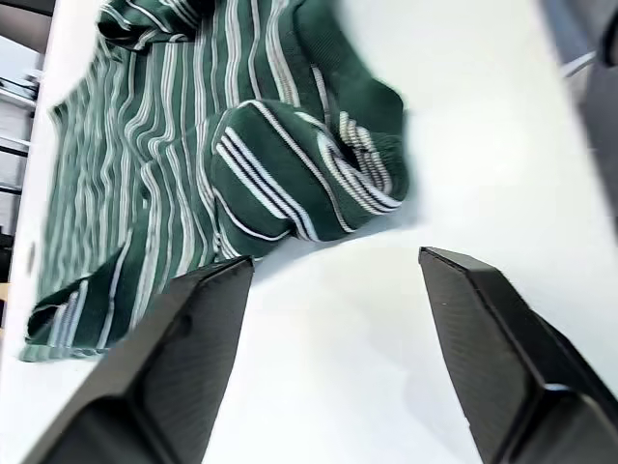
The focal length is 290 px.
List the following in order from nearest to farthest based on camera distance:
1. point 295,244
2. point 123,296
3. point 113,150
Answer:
point 295,244 < point 123,296 < point 113,150

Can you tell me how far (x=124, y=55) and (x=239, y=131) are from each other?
0.293 m

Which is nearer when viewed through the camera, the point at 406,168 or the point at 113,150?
the point at 406,168

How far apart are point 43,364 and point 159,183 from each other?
29.7cm

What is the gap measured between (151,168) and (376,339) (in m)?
0.221

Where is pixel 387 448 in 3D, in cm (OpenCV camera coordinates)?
(2.6, 7.8, 11.4)

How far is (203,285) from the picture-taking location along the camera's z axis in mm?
70

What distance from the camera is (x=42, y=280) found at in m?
0.391

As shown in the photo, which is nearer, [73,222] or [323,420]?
[323,420]

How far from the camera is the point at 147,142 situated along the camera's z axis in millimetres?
250

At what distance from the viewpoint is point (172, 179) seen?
0.217m

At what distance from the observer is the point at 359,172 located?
12.4 centimetres

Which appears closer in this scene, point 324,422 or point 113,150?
point 324,422

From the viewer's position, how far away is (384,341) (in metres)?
0.122

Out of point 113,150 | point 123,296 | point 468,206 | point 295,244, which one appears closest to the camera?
point 468,206

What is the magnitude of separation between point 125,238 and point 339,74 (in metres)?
0.220

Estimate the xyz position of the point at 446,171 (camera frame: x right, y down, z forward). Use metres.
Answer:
(0.050, -0.030, 0.116)

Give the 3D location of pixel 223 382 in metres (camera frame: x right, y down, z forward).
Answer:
(-0.026, 0.036, 0.078)

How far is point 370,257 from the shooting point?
0.130 meters

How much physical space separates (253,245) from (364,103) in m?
0.083

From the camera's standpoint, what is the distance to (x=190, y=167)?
20.7cm

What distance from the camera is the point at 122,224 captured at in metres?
0.262

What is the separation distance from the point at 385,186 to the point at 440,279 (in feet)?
0.171
